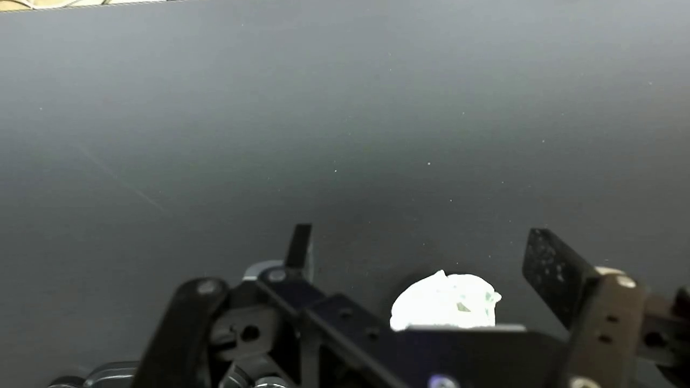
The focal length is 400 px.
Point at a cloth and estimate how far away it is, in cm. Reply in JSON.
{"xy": [444, 303], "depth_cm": 48.3}
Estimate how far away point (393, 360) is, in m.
0.075
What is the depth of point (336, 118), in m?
0.493
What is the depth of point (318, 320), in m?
0.088
